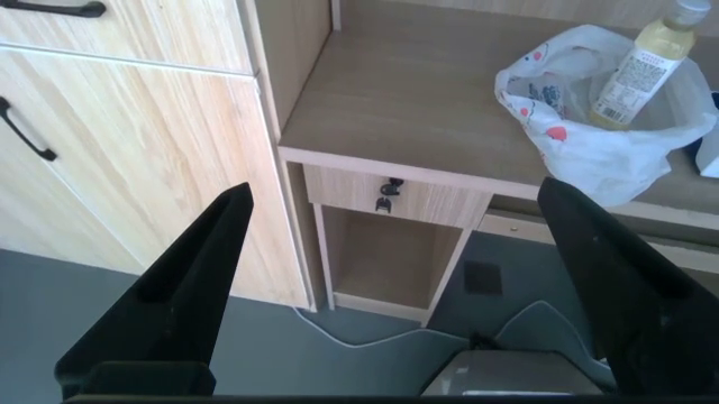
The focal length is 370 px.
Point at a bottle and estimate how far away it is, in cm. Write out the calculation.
Position in the image: (665, 40)
Opposite edges: (633, 48), (668, 76)
Size in pixels = sqrt((668 - 633)**2 + (76 - 48)**2) = 45 px
Physical size ~ 5.8 cm
Depth = focal length * physical size / size in pixels = 370 * 5.8 / 45 = 47.7 cm
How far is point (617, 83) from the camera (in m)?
0.52
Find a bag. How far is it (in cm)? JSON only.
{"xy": [608, 162], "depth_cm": 43.6}
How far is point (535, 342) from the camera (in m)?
1.04
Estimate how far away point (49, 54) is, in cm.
46.5
